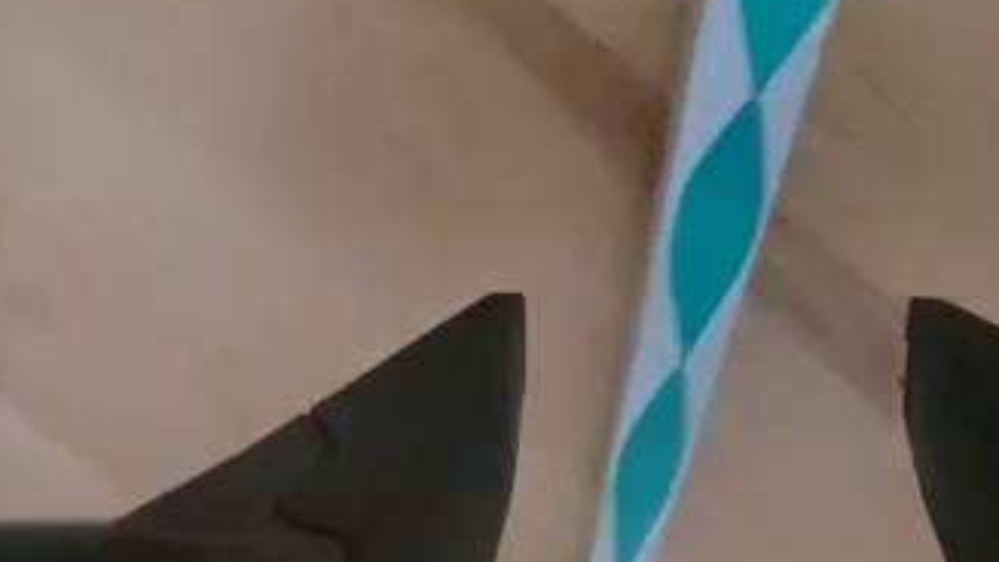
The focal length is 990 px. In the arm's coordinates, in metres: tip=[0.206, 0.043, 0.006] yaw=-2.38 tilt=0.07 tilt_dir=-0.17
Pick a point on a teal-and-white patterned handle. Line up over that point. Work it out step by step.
Teal-and-white patterned handle: at (707, 236)
Spot straight below the gripper: (728, 293)
Gap right in the image ≈ -0.003 m
Gap up in the image ≈ 0.007 m
Image right, in the arm's axes = (cos(yaw), sin(yaw)) = (cos(-2.38), sin(-2.38)) = (-0.724, -0.690)
Image up, in the arm's axes = (-sin(yaw), cos(yaw)) = (0.690, -0.724)
Move = gap right · image right + gap up · image up = -0.003 · (-0.724, -0.690) + 0.007 · (0.690, -0.724) = (0.007, -0.003) m
Target = tip + move = (0.206, 0.043) + (0.007, -0.003) = (0.213, 0.040) m
Length of the move = √(0.007² + (-0.003)²) = 0.008 m
Lined up before the move (within 0.02 m)? 0.008 < 0.02, so yes
